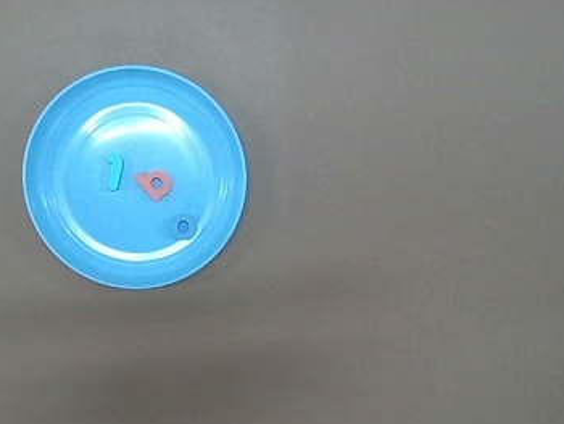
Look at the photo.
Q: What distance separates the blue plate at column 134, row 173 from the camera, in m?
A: The depth is 0.57 meters.
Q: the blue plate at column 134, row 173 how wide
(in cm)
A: It measures about 20 centimeters.
